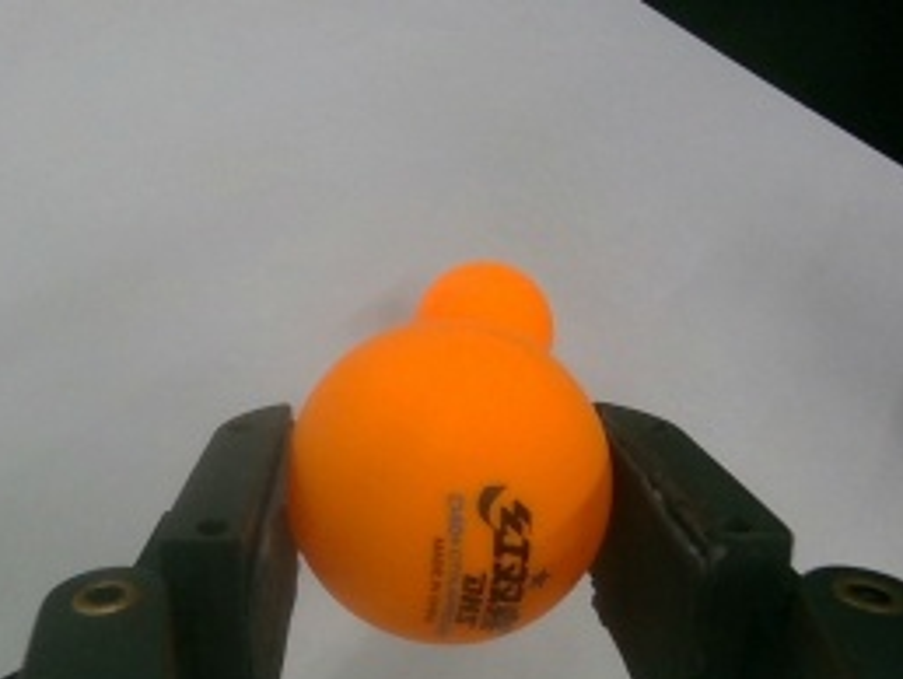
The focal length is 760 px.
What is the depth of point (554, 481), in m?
0.070
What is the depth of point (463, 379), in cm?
7.2
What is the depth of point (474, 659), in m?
0.184
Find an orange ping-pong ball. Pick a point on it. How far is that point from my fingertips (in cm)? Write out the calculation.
Where the fingertips would meet: at (432, 470), depth ~ 11.4 cm
Orange ping-pong ball: at (453, 481), depth ~ 6.8 cm
Ahead = object depth - fingertip depth = 6.8 - 11.4 = -4.6 cm
Right of the fingertips ~ -0.2 cm
Down from the fingertips ~ -0.2 cm
Total distance = sqrt(ahead**2 + right**2 + down**2) = sqrt((-4.6)**2 + (-0.2)**2 + (-0.2)**2) = 4.6 cm
